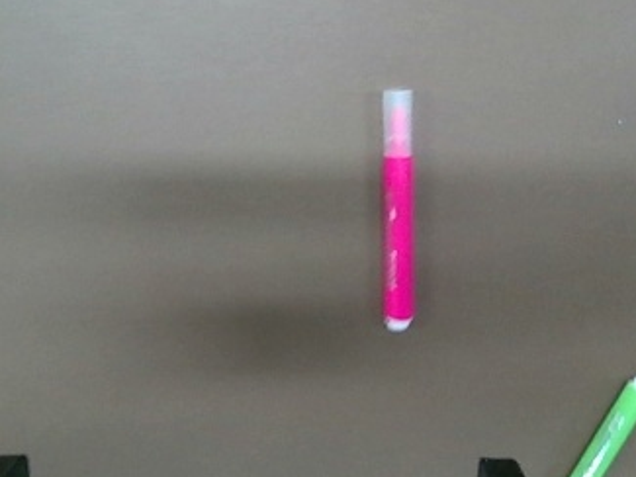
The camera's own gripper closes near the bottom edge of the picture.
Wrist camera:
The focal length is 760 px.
The end-effector-frame vertical offset from the gripper line to the pink marker @ 400,165 comes out to 0.053 m up.
Measured along the approach axis, the fingertips are short of the pink marker @ 400,165 by 0.247 m.
Relative to the jaws, the side-to-side position of the pink marker @ 400,165 is 0.061 m to the right.
